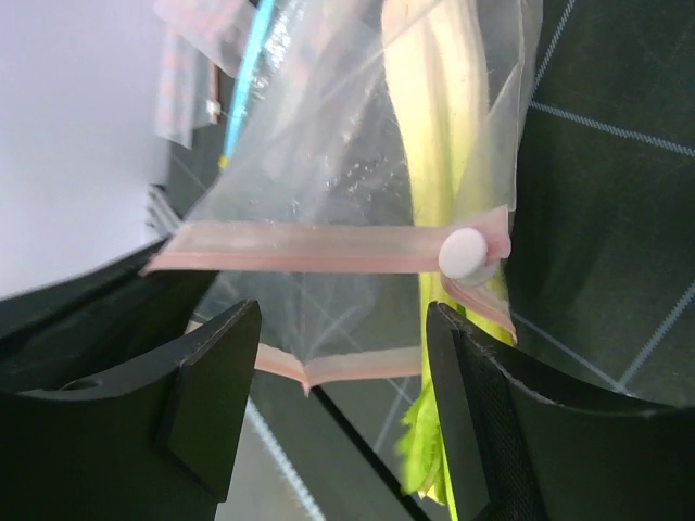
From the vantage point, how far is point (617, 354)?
205 millimetres

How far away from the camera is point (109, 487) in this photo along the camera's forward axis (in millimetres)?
62

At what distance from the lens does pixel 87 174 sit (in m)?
0.65

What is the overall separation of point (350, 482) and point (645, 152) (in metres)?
0.34

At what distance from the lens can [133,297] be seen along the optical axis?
0.449 ft

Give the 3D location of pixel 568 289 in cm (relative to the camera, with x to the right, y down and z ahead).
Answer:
(11.4, 1.5, 22.0)

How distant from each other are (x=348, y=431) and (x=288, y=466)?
5.03 inches

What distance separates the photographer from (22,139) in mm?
577

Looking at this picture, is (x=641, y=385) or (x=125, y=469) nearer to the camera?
(x=125, y=469)

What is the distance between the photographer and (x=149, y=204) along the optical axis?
0.73m

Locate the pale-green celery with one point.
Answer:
(434, 109)

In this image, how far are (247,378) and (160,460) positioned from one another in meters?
0.06

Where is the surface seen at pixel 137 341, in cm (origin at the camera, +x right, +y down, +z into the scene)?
(-7.3, 2.8, 14.5)

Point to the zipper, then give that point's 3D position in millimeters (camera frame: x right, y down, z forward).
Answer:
(327, 248), at (-7, -4, 132)

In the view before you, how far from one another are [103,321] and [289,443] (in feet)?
1.21

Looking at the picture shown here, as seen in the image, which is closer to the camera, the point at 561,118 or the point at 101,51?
the point at 561,118

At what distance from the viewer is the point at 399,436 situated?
0.33 metres

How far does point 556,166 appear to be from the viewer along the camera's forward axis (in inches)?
8.57

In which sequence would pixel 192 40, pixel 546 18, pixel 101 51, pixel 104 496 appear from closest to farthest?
pixel 104 496 → pixel 546 18 → pixel 192 40 → pixel 101 51
